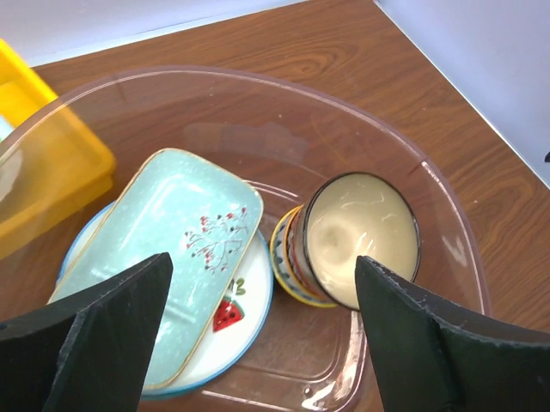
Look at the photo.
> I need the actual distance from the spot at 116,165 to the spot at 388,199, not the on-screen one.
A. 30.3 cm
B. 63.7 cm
A. 30.3 cm
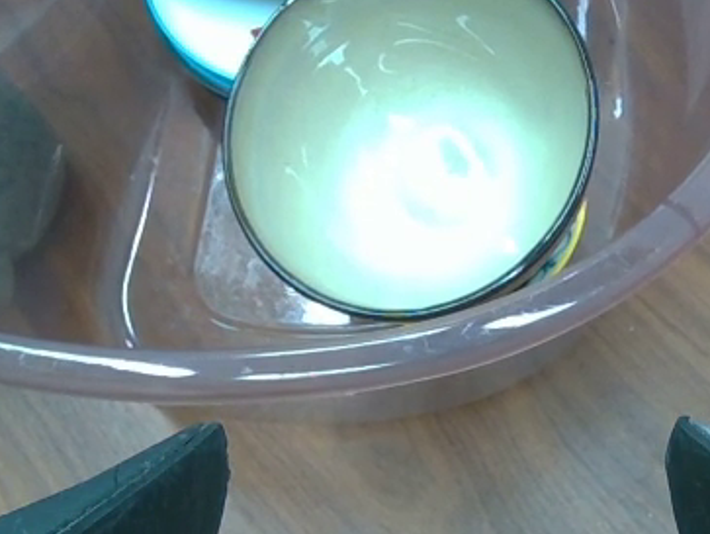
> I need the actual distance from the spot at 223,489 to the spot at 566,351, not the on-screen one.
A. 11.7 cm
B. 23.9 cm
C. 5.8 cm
B. 23.9 cm
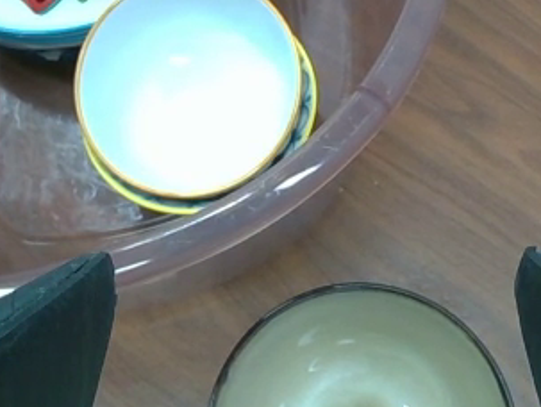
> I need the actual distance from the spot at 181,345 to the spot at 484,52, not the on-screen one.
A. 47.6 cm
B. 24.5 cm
B. 24.5 cm
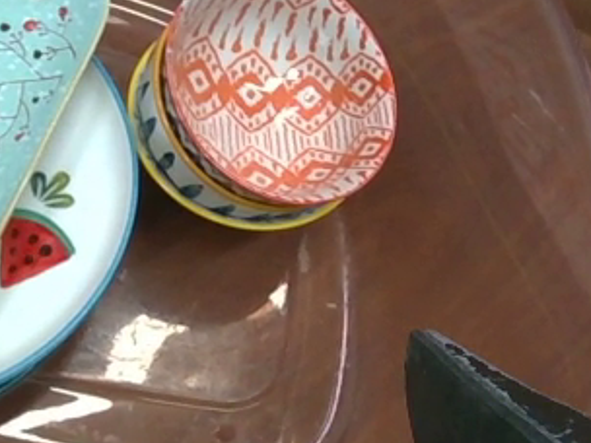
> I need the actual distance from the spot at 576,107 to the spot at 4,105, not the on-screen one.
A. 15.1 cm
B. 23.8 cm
B. 23.8 cm
